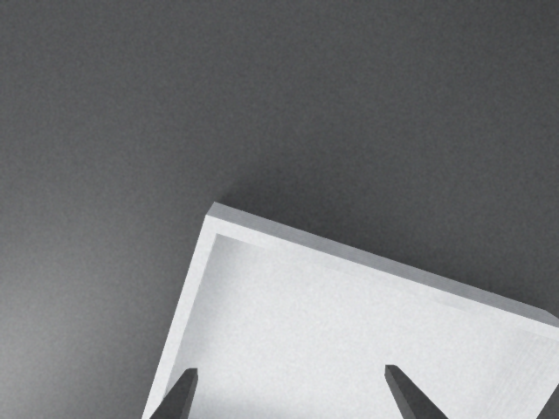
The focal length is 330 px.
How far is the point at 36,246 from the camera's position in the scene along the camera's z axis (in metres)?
0.140

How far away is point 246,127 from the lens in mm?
133

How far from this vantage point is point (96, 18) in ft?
0.396

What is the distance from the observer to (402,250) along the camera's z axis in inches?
5.89

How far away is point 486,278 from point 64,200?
19.3 cm

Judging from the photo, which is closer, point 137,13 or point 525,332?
point 137,13

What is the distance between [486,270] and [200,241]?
133mm

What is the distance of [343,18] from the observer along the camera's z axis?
0.125m

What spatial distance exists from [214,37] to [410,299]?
0.142m

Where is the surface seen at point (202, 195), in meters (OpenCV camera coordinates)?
(-0.033, -0.006, 0.139)

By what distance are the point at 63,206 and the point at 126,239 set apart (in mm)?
28

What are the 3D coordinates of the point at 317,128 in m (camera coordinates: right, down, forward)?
(0.016, -0.033, 0.134)

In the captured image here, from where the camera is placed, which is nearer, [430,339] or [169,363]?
[169,363]

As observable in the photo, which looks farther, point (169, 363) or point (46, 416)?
point (46, 416)

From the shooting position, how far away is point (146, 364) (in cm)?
15.7

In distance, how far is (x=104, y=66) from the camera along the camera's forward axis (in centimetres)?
12.5

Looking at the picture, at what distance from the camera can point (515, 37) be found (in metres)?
0.130

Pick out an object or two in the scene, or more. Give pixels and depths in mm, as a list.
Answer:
- tray (343, 333): 155 mm
